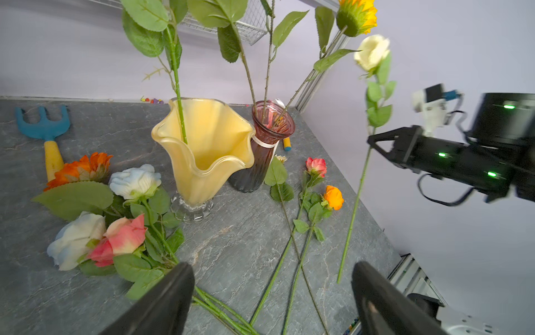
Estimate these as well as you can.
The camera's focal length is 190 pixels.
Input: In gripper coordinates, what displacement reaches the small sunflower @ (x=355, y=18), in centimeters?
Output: Right: 15.8 centimeters, up: 15.7 centimeters and forward: 35.9 centimeters.
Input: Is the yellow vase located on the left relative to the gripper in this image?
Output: Yes.
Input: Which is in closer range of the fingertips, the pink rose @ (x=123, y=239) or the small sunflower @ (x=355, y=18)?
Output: The pink rose.
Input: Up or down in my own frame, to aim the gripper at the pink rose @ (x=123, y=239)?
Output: Down.
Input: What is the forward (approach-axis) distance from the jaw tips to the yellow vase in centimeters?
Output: About 14.7 centimeters.
